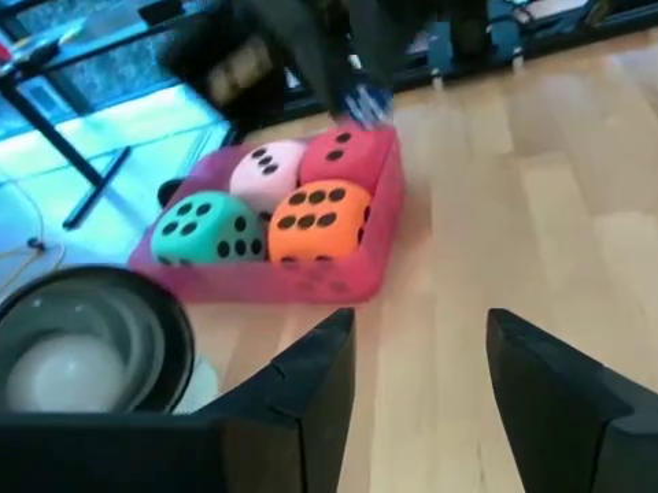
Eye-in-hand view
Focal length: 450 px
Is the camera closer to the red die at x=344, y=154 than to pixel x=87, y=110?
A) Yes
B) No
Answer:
A) Yes
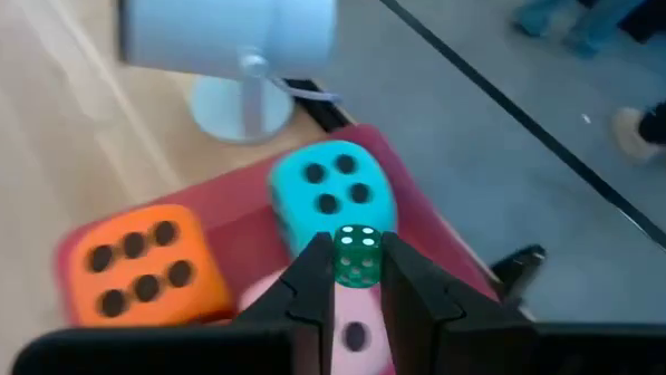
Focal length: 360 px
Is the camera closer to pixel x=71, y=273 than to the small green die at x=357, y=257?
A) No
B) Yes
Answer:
A) No
